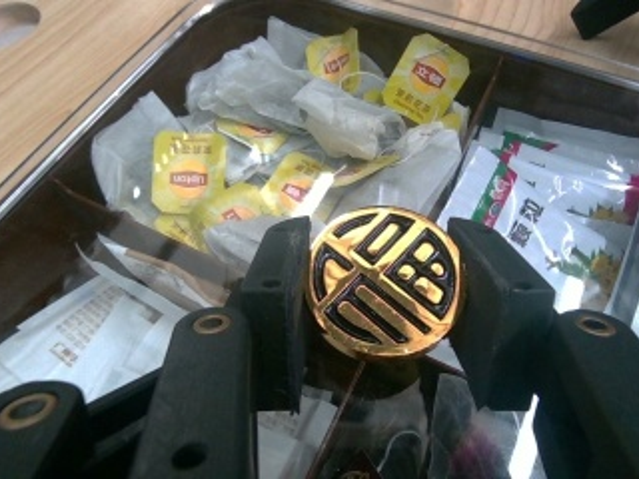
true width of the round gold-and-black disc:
3.2 centimeters.
